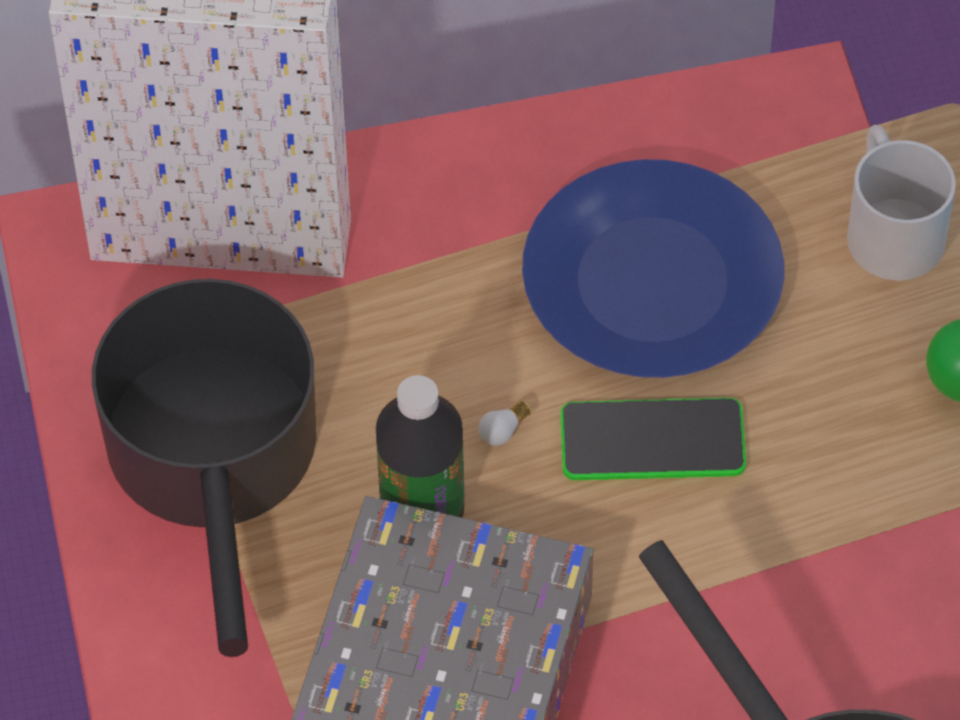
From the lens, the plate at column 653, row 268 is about three hundred six centimetres away.
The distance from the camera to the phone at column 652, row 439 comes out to two hundred ninety-seven centimetres.
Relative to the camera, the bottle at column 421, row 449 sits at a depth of two hundred eighty-two centimetres.
